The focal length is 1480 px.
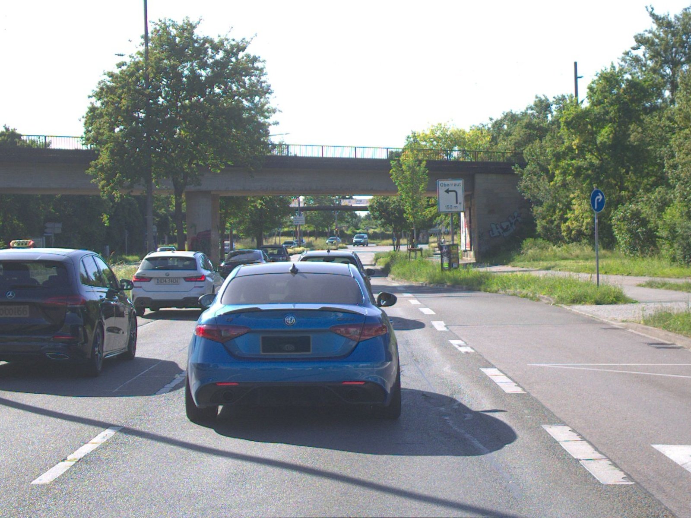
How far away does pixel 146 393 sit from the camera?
1613cm

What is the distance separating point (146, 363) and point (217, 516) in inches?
462

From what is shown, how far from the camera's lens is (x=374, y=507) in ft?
29.8

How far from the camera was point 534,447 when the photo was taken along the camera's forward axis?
11.7m

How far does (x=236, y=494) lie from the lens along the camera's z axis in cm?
945

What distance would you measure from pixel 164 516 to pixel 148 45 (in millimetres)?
56102

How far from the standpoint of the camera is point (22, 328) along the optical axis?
16163 mm

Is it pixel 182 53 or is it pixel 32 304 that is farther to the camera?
pixel 182 53

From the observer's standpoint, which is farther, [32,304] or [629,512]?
[32,304]

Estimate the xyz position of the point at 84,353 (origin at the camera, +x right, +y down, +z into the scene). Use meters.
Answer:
(-2.88, 1.04, 16.39)

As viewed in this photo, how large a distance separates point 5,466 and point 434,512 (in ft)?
11.2

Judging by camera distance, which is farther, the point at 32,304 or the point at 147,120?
the point at 147,120

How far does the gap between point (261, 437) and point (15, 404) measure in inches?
148

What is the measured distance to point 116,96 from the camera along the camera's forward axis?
6268cm

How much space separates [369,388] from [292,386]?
2.03 feet

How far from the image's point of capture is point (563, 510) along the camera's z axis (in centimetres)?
893

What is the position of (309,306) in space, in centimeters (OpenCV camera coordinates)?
(-30, 39, 1220)

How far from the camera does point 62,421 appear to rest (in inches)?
531

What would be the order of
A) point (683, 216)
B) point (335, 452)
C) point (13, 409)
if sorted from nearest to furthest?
point (335, 452) < point (13, 409) < point (683, 216)

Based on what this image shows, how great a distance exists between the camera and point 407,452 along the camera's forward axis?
11.5 m

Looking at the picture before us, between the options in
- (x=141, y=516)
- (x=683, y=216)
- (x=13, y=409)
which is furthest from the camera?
(x=683, y=216)

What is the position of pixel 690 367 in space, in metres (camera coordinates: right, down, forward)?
(4.58, 1.44, 19.55)

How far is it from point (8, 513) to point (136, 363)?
35.8ft
